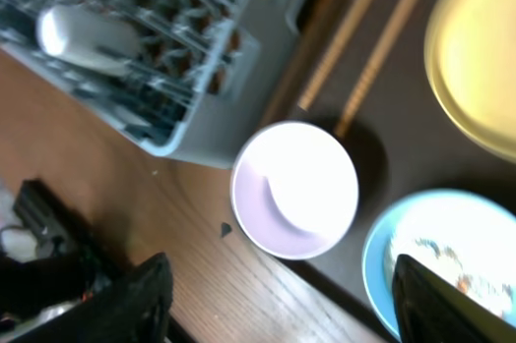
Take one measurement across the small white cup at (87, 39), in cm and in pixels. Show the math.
True size: about 6.4 cm
Edges: (79, 65), (96, 14)
Size in the image = sqrt((96 - 79)^2 + (65 - 14)^2) = 54 px
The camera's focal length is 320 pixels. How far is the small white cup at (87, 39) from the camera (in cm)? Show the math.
Distance from the camera = focal length * true size / size in the image = 320 * 6.4 / 54 = 37.9 cm
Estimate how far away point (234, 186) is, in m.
0.309
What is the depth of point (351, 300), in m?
0.302
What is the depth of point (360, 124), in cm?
30.8
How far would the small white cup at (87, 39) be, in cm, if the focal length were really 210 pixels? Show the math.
Distance from the camera = focal length * true size / size in the image = 210 * 6.4 / 54 = 24.9 cm
